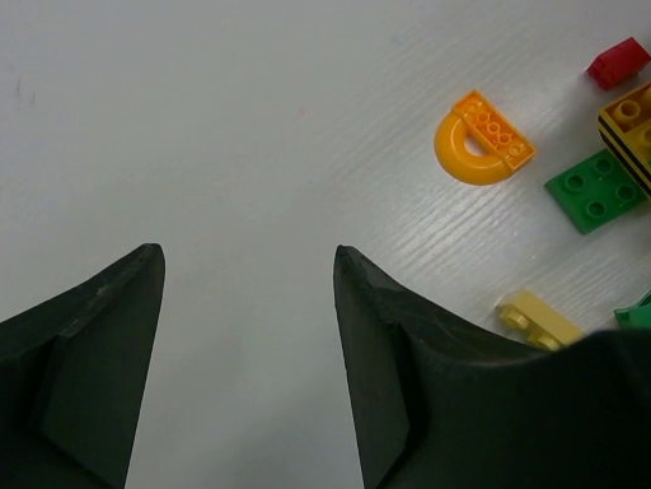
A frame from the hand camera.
Relative to the fingertips, is the red lego seen at column 622, row 60 or the green square lego seen at column 596, row 190 nearer?
green square lego
